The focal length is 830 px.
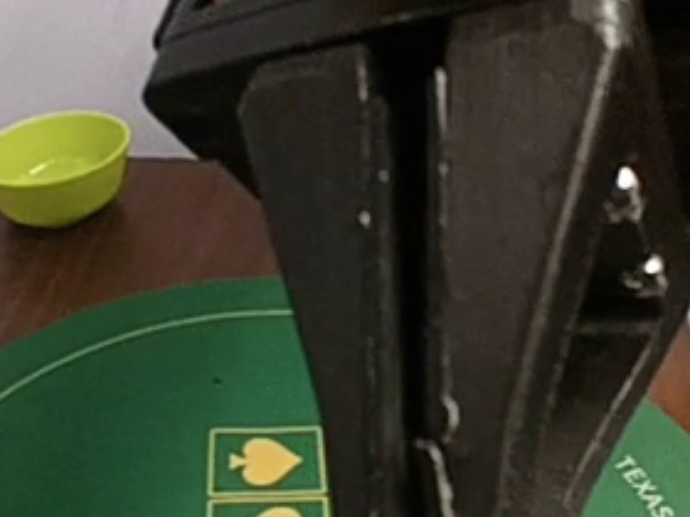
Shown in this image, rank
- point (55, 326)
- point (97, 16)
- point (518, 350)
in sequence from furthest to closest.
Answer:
point (97, 16)
point (55, 326)
point (518, 350)

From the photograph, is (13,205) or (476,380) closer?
(476,380)

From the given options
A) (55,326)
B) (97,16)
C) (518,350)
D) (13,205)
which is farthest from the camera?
(97,16)

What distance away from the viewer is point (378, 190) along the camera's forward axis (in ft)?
0.31

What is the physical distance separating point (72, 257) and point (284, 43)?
46.8cm

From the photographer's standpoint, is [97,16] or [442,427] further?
[97,16]

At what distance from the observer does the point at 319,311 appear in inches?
3.72

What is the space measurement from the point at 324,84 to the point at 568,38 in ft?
0.10

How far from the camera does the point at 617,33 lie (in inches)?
3.31

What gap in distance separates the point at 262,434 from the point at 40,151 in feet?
1.06

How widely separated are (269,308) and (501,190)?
1.354 ft

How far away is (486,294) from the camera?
0.09 meters

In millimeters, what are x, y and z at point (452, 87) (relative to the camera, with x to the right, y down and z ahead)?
(12, -19, 91)

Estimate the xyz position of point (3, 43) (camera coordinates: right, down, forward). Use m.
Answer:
(-0.298, -0.196, 0.678)

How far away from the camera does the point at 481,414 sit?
0.274 feet

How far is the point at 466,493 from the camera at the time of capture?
83 millimetres

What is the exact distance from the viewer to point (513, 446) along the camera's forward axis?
0.270 feet

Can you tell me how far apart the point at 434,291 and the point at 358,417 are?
0.63 inches

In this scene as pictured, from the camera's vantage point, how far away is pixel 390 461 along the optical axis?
0.09 m

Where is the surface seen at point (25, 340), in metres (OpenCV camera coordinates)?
(-0.189, 0.044, 0.465)

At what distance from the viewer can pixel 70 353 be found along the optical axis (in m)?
0.46

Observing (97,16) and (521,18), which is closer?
(521,18)
